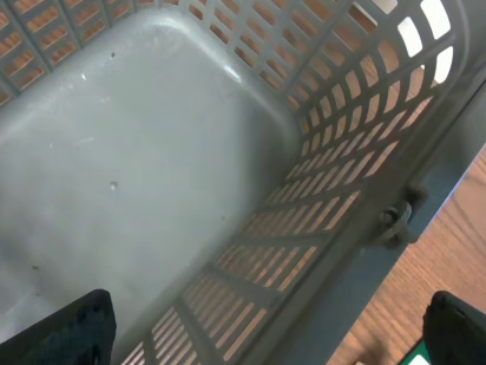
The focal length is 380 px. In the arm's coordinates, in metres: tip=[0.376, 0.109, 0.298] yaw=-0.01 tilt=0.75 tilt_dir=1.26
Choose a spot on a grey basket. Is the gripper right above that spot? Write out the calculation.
Grey basket: at (210, 175)
Where the gripper would land: (187, 285)
Error right in the picture ≈ 0.018 m
Error up in the picture ≈ 0.107 m
Picture right, in the arm's axes = (cos(yaw), sin(yaw)) = (cos(-0.01), sin(-0.01)) = (1.000, -0.010)
Picture up, in the arm's axes = (-sin(yaw), cos(yaw)) = (0.010, 1.000)
Move = error right · picture right + error up · picture up = 0.018 · (1.000, -0.010) + 0.107 · (0.010, 1.000) = (0.019, 0.107) m
New position = tip + move = (0.376, 0.109) + (0.019, 0.107) = (0.395, 0.216) m
Distance to move = √(0.019² + 0.107²) = 0.109 m
Lined up (within 0.02 m)? 0.109 ≥ 0.02, so no
